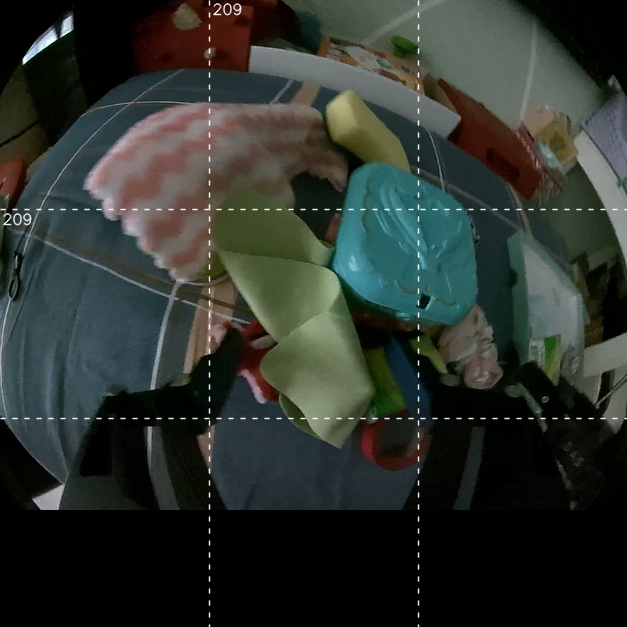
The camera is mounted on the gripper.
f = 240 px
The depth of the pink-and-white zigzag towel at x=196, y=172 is 0.070 m.
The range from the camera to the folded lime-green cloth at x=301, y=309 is 0.105 m.
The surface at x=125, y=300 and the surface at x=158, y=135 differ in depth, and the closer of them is the surface at x=158, y=135.
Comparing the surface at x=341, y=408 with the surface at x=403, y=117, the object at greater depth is the surface at x=403, y=117.
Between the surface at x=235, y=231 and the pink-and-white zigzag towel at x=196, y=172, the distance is 0.029 m.
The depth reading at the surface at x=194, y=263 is 0.089 m.
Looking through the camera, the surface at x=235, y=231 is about 0.092 m away.
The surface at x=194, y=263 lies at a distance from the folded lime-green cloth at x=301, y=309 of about 0.050 m.
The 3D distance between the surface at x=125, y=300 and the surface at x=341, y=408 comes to 0.156 m.
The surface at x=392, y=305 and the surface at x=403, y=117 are 0.364 m apart.
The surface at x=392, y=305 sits 0.096 m from the camera.
